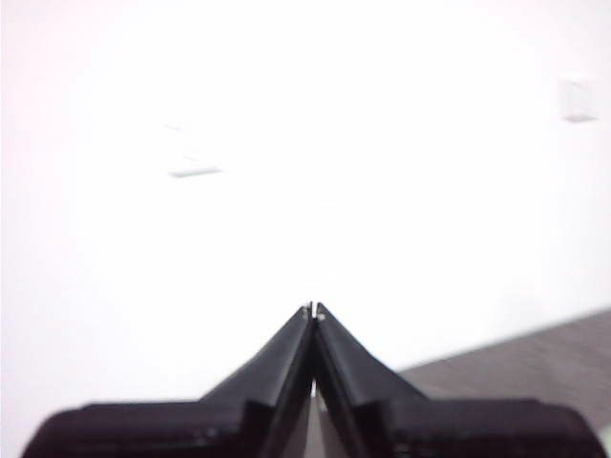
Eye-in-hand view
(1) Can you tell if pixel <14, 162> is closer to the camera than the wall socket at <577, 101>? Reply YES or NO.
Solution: YES.
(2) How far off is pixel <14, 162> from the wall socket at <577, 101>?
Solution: 1100 millimetres.
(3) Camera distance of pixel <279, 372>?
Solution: 89 millimetres.
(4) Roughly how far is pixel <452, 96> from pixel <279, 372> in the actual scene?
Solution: 894 millimetres.
